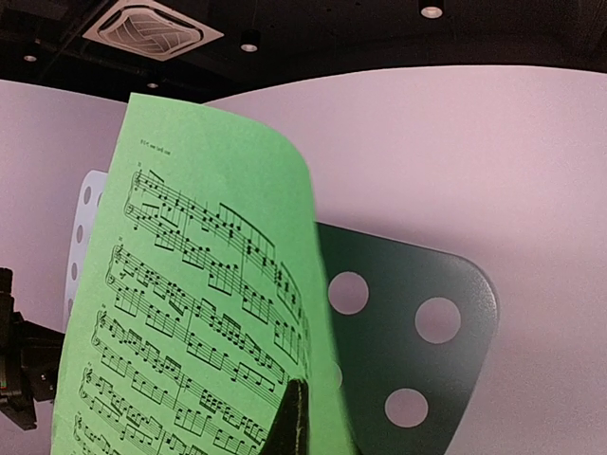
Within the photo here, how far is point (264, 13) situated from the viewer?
304.2cm

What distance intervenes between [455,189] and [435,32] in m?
3.77

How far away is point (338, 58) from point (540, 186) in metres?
4.09

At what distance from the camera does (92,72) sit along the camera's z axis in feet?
9.54

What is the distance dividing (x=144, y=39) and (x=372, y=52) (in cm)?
268.6

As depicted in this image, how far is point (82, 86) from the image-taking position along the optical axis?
3106 millimetres

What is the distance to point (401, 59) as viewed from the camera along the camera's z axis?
11.300ft

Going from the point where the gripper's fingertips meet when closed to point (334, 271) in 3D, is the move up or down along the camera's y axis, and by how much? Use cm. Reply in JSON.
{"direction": "up", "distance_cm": 3.0}

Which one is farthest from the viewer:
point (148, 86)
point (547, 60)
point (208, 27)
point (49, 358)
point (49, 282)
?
point (148, 86)

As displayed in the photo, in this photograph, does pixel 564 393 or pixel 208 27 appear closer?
pixel 564 393

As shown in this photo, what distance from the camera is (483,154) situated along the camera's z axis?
0.43 meters

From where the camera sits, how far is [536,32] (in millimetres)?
2473

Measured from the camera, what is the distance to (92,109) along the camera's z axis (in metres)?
0.63

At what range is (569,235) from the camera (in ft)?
1.20

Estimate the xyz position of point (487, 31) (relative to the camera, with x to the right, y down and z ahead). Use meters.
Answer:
(2.028, -2.151, 2.741)

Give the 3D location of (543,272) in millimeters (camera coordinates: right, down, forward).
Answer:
(357, 70, 389)

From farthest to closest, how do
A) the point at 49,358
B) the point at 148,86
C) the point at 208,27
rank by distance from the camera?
the point at 148,86 > the point at 208,27 > the point at 49,358

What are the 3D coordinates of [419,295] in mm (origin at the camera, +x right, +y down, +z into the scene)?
(52, 32, 139)

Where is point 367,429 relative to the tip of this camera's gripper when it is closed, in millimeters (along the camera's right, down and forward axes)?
(30, 50, 45)

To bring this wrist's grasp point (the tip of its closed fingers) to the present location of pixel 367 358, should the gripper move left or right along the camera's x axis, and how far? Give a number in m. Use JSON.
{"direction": "right", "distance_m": 0.029}

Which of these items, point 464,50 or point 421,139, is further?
point 464,50

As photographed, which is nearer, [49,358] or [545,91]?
[49,358]

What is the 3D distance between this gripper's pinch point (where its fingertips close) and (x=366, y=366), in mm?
60

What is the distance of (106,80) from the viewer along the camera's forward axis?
313.3 cm

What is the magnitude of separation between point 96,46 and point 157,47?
0.76 metres

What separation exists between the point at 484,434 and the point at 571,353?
8.24 inches

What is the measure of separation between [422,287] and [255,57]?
4093 mm
